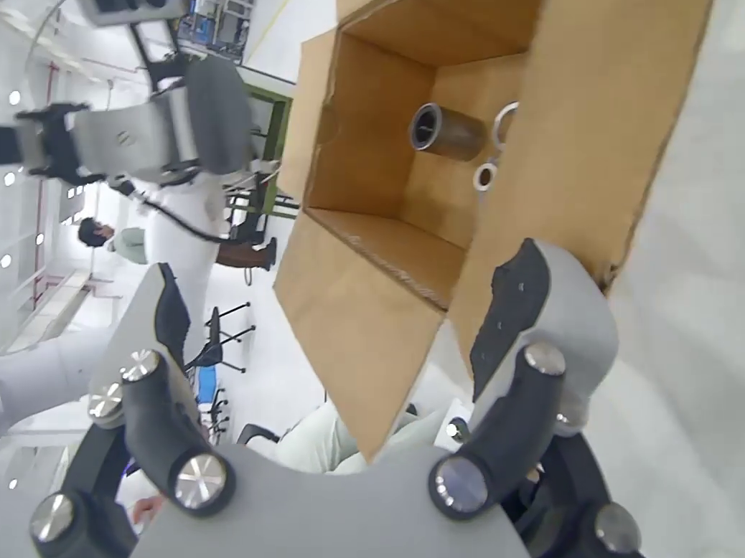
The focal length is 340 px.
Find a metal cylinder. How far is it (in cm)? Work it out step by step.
Location: (445, 132)
Endpoints: (411, 122), (485, 148)
Size in pixels = √((485 - 411)² + (148 - 122)²) = 78 px
Real size ≈ 9.0 cm
Distance from the camera = focal length × real size / size in pixels = 340 × 9.0 / 78 = 39.2 cm
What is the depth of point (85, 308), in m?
5.778
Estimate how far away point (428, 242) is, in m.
0.402
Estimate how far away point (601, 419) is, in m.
0.264
